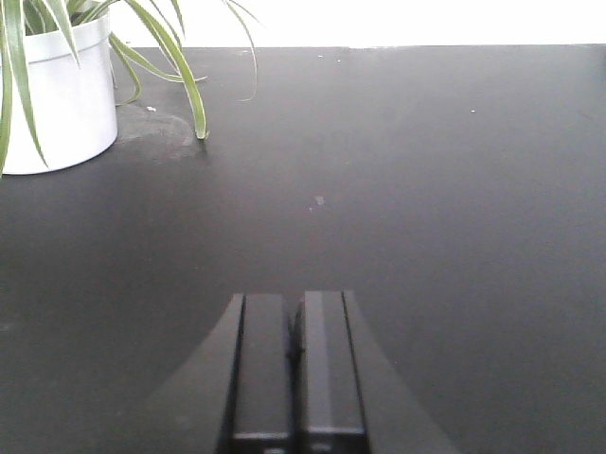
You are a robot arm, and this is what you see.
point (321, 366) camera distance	9.1 cm
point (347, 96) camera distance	60.6 cm
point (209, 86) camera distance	64.7 cm
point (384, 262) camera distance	33.8 cm
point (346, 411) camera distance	8.1 cm
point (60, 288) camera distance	32.3 cm
